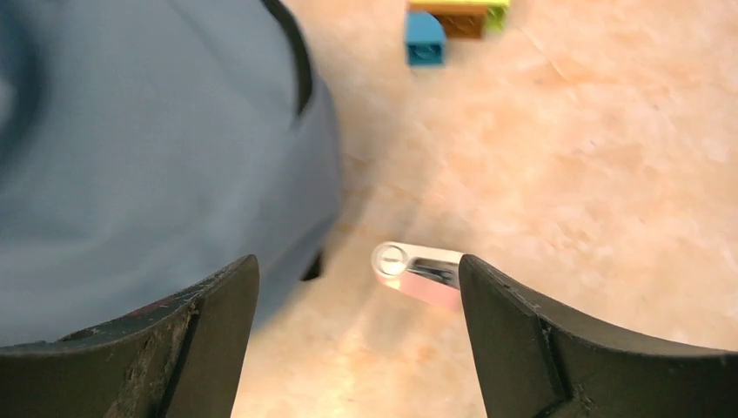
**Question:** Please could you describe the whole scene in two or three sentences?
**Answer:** Two dark gripper fingers reach in from the bottom of the view over a beige, mottled surface, with a small pinkish-white object bearing a round end and a dark patch near the right finger. A large, blurry grey item with a dark edge fills much of the left side. At the top there is a small group of blocky pieces in blue, brown and yellow.

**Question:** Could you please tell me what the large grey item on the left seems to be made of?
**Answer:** Fabric or cloth

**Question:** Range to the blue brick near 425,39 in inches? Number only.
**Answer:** 11.5

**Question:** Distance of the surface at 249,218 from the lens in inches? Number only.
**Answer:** 8.8

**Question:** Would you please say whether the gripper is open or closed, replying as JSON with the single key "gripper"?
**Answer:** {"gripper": "open"}

